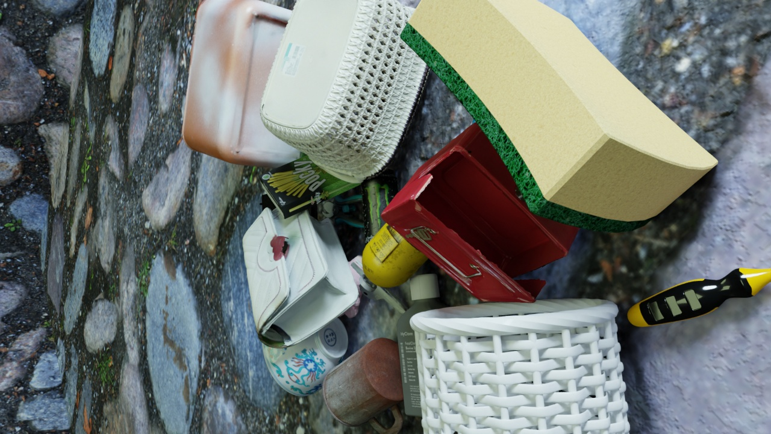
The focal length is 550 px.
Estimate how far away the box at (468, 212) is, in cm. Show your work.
Edges: (416, 170), (545, 284)
Actual size ≈ 17.6 cm
Apparent size = √((545 − 416)² + (284 − 170)²) = 172 px
Depth = focal length × actual size / apparent size = 550 × 17.6 / 172 = 56.3 cm
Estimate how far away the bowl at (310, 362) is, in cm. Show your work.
Edges: (267, 368), (348, 340)
Actual size ≈ 12.8 cm
Apparent size = √((348 − 267)² + (368 − 340)²) = 86 px
Depth = focal length × actual size / apparent size = 550 × 12.8 / 86 = 81.9 cm
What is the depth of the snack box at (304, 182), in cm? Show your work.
Edges: (283, 218), (359, 183)
Actual size ≈ 12.3 cm
Apparent size = √((359 − 283)² + (218 − 183)²) = 84 px
Depth = focal length × actual size / apparent size = 550 × 12.3 / 84 = 80.5 cm
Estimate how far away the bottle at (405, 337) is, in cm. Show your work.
Edges: (437, 275), (404, 409)
Actual size ≈ 17.4 cm
Apparent size = √((437 − 404)² + (409 − 275)²) = 138 px
Depth = focal length × actual size / apparent size = 550 × 17.4 / 138 = 69.3 cm
